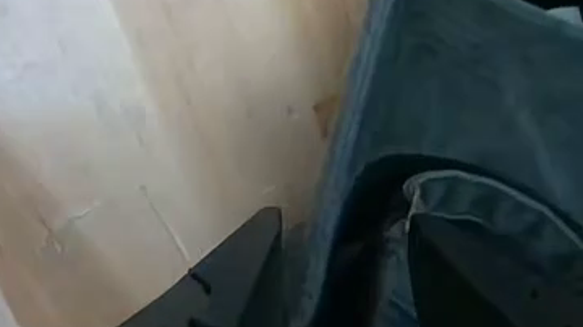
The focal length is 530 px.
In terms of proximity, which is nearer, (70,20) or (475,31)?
(70,20)

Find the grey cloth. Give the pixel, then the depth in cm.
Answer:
[528, 123], 17.6 cm

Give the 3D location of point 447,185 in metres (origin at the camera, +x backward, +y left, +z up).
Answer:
(-0.155, -0.047, -0.006)

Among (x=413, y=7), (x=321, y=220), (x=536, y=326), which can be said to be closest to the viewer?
(x=536, y=326)

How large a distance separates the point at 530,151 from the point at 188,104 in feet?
0.374

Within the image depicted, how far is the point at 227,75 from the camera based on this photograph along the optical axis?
0.462ft

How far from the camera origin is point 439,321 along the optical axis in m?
0.089

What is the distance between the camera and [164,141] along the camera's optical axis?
0.431 ft

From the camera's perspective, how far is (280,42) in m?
0.150

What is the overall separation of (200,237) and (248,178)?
0.020 m

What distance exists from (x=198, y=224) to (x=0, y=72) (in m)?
0.057

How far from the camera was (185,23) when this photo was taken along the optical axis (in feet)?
0.442

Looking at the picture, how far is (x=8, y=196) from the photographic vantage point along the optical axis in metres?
0.113

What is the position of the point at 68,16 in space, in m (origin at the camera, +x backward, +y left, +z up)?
(-0.120, 0.051, 0.034)

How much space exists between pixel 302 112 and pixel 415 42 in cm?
4.3

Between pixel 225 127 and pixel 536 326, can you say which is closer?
pixel 536 326

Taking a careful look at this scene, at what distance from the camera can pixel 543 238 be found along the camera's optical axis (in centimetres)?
16.2

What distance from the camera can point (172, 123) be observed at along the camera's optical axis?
5.22 inches
